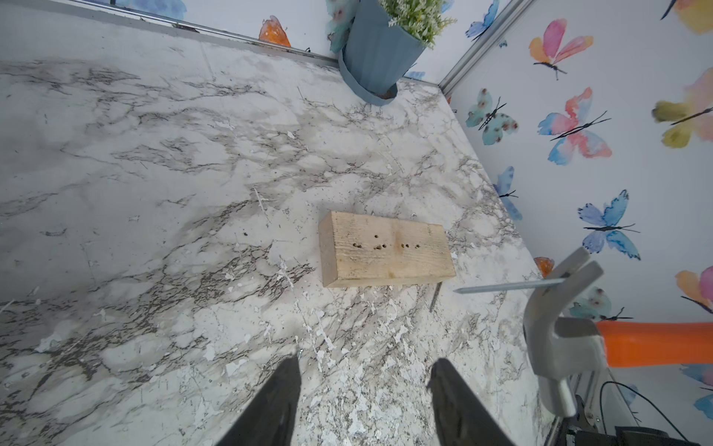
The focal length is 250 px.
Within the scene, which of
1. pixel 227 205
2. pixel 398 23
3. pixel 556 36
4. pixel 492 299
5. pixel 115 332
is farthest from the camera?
pixel 556 36

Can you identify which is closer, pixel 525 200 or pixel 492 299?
pixel 492 299

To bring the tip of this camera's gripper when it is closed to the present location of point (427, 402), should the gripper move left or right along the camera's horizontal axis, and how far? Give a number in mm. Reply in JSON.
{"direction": "right", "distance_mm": 85}

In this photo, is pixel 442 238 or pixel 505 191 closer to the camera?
pixel 442 238

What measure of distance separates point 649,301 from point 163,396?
2.758ft

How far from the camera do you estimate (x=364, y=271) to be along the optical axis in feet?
0.953

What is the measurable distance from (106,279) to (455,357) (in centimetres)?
41.0

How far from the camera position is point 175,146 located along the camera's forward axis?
0.270 meters

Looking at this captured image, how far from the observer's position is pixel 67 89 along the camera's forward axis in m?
0.237

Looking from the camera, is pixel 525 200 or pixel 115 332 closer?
pixel 115 332

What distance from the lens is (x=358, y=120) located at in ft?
1.485

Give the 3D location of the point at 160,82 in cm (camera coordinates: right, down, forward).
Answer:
(-23.0, -15.6, 28.8)

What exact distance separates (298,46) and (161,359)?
48.6 cm

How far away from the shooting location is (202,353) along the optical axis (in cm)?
21.9

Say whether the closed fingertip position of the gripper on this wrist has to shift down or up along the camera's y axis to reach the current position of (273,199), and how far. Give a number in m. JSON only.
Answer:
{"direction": "up", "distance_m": 0.082}

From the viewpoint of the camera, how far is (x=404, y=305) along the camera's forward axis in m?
0.354

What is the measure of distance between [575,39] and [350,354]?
0.741 metres

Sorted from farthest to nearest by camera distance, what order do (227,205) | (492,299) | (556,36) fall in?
(556,36) > (492,299) > (227,205)

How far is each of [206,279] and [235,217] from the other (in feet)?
0.221

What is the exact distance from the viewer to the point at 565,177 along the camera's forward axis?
59.6cm

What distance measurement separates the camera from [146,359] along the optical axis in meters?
0.199

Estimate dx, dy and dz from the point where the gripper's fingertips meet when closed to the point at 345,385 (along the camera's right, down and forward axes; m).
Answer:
(-0.017, 0.111, 0.177)

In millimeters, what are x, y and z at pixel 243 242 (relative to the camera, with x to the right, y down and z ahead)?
(-126, 16, 270)

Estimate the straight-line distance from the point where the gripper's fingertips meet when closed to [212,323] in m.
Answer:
0.194

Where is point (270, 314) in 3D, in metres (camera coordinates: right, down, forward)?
(-0.092, 0.085, 0.259)

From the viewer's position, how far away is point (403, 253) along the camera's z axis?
335mm

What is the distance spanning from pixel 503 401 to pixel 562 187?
0.483m
